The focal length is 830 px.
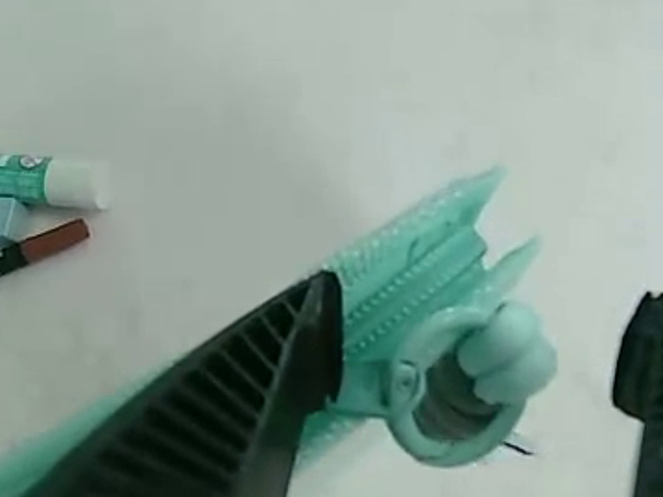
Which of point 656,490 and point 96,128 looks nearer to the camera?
point 656,490

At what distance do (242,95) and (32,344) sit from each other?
123mm

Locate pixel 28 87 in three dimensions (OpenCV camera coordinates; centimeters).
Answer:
(-12.1, -6.5, 34.2)

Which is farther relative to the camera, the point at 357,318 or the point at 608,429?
the point at 608,429

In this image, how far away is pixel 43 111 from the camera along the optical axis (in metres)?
0.340

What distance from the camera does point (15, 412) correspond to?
32.3 cm

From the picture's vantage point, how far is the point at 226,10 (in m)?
0.339

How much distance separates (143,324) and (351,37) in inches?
5.43

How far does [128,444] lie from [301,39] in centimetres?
25.7

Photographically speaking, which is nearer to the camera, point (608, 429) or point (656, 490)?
point (656, 490)

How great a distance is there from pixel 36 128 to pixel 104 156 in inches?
1.15

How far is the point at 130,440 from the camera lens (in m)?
0.100

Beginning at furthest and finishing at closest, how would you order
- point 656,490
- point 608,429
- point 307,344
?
point 608,429, point 307,344, point 656,490

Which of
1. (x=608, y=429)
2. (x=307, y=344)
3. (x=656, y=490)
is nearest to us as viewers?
(x=656, y=490)

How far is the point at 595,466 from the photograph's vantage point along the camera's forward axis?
301 mm

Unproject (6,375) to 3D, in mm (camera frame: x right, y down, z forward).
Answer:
(-120, 47, 327)

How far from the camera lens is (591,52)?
0.320 m

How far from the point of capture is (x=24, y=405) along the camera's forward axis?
324 millimetres

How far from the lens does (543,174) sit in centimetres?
31.6

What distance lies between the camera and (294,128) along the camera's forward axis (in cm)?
32.9

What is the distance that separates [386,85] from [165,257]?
0.109m

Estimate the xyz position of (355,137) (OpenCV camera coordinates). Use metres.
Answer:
(0.009, -0.044, 0.326)

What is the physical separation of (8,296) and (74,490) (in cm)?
25.6
